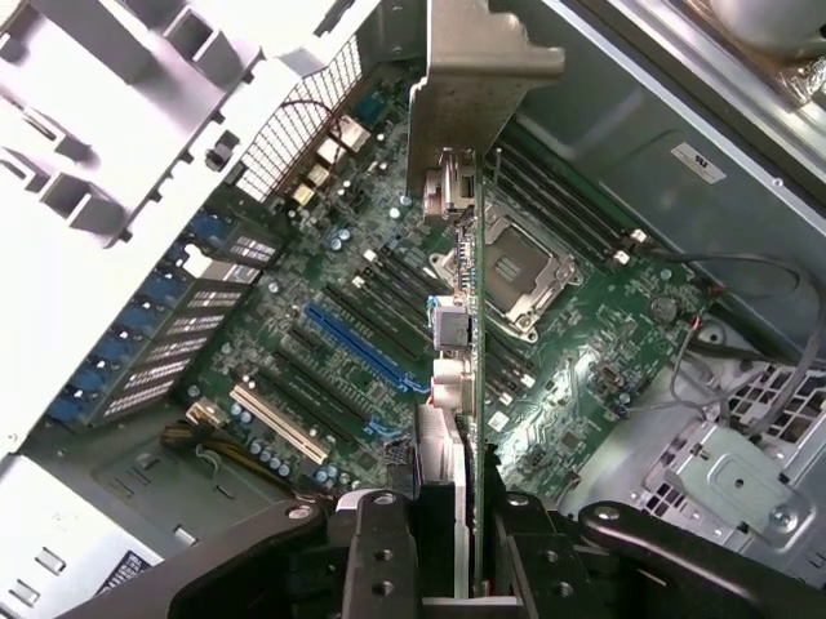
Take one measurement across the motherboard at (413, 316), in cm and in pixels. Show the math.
Physical size ~ 31.0 cm
Edges: (285, 480), (538, 157)
Size in the image = sqrt((538 - 285)**2 + (480 - 157)**2) = 410 px
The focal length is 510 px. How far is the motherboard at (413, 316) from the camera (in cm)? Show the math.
Distance = focal length * physical size / size in the image = 510 * 31.0 / 410 = 38.6 cm
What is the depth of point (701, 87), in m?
0.237
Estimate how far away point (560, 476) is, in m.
0.392
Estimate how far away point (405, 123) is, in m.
0.393
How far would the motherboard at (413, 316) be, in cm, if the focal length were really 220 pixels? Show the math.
Distance = focal length * physical size / size in the image = 220 * 31.0 / 410 = 16.6 cm
